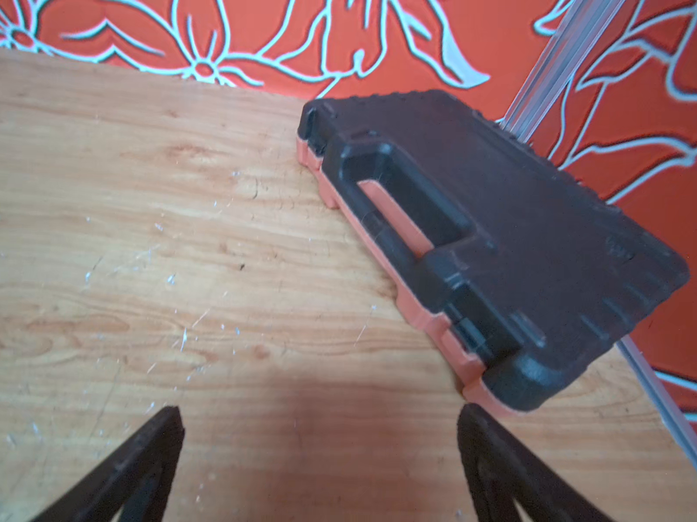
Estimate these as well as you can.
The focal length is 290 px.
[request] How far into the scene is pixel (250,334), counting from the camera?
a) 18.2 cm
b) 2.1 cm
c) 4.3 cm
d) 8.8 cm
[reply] a
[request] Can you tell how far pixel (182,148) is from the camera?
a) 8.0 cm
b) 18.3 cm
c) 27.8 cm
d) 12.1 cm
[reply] c
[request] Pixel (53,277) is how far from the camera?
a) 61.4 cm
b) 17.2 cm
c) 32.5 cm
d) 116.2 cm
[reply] b
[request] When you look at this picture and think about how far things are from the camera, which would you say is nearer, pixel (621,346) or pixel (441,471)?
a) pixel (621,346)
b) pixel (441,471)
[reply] b
